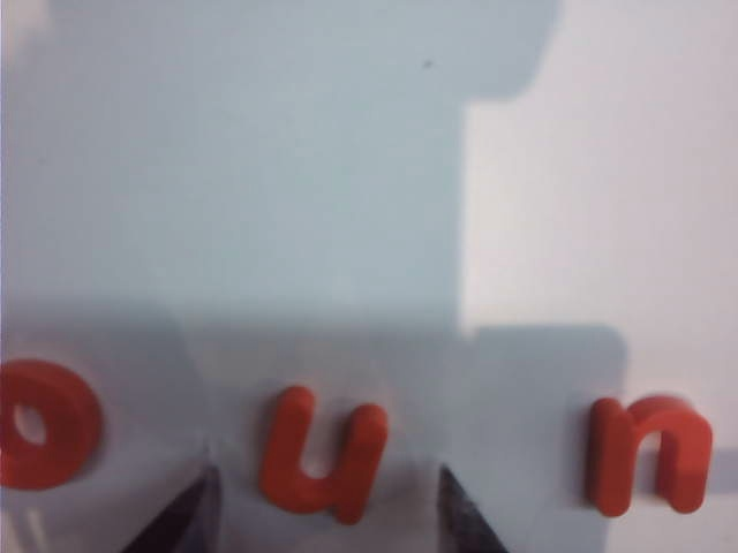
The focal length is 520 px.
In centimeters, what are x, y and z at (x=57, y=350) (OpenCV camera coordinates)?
(-5.8, 1.4, 9.6)

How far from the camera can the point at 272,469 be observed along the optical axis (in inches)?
3.91

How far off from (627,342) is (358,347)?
51 millimetres

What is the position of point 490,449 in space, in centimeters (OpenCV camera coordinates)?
(2.3, 3.5, 10.4)

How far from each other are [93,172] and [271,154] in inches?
1.18

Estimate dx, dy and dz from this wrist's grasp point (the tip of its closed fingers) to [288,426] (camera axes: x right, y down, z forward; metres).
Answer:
(-0.007, -0.009, 0.002)

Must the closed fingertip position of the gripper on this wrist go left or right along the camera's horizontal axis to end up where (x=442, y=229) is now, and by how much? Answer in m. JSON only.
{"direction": "right", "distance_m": 0.021}

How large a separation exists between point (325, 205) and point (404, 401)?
0.133ft

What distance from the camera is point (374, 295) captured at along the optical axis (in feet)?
0.315

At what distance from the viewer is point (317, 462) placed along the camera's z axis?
103mm

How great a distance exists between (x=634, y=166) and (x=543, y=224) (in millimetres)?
18

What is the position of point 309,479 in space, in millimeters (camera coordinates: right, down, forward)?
(-13, 40, 102)

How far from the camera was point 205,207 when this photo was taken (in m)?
0.091

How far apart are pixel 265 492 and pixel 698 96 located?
105 mm

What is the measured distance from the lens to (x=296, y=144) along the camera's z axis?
0.089 m

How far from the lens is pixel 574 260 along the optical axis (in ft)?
0.316

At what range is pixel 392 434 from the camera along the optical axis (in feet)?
0.337

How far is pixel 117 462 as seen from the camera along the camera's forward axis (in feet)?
0.333

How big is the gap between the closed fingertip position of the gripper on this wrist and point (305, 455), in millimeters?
8

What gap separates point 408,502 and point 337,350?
0.036 metres

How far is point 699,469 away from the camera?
0.102 m

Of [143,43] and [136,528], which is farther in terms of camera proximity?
[136,528]
